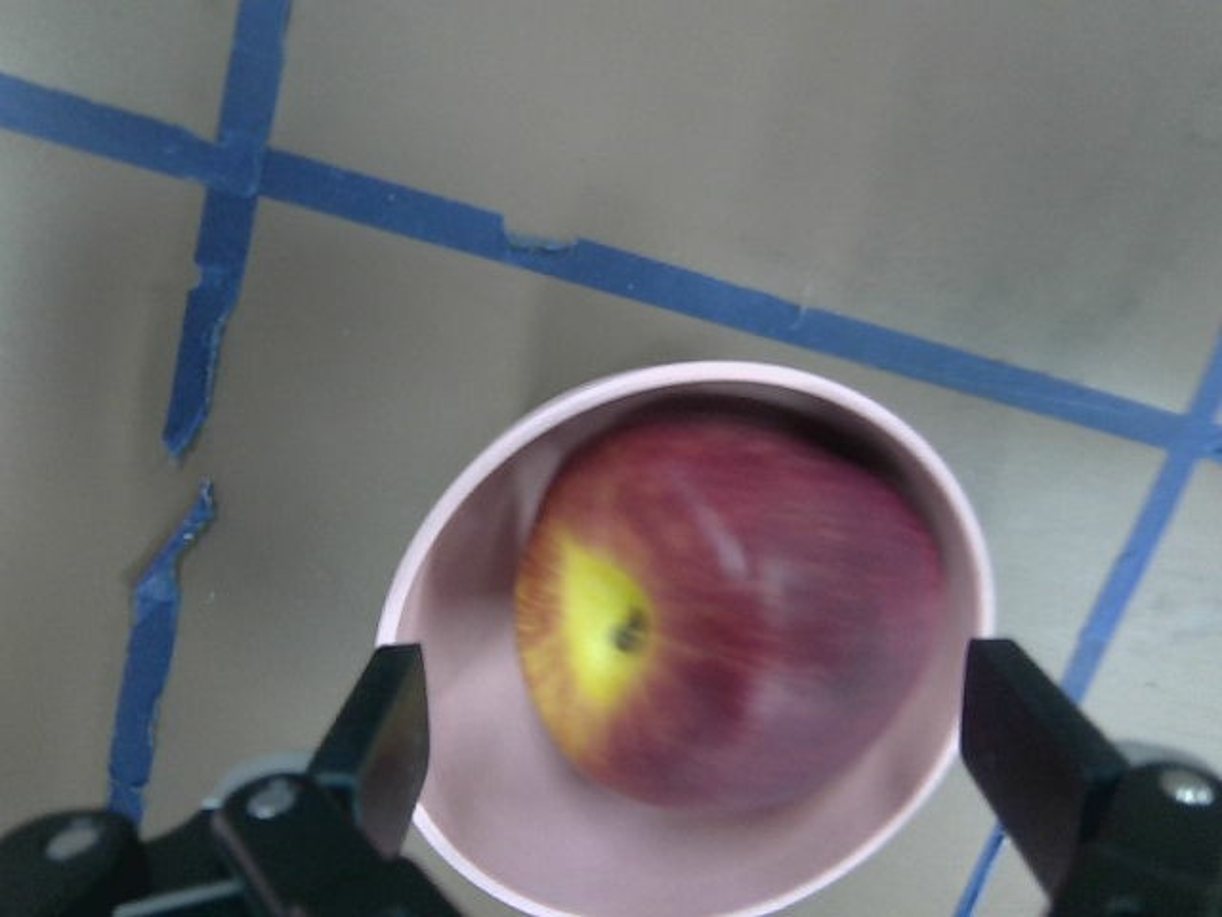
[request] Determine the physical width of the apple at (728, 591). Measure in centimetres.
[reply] 8.8cm.
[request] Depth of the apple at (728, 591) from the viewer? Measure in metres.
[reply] 0.174m.
